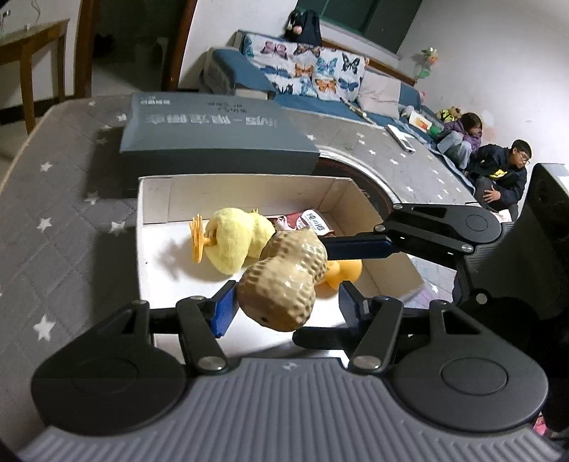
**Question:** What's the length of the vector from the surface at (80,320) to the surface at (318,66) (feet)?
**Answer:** about 7.3 feet

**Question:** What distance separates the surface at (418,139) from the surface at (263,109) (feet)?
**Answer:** about 7.6 feet

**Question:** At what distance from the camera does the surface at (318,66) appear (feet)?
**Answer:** about 6.1 feet

